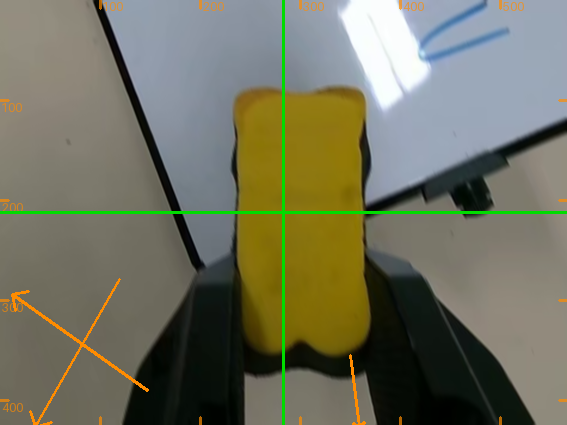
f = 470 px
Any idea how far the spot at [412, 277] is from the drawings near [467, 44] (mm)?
117 millimetres

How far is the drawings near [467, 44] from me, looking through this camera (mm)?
166 millimetres

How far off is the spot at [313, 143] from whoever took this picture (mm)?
96 millimetres

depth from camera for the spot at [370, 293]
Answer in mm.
85 millimetres

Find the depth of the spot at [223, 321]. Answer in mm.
70 millimetres

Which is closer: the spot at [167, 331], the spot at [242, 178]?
the spot at [167, 331]

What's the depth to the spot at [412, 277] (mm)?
80 millimetres

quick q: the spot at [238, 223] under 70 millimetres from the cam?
no

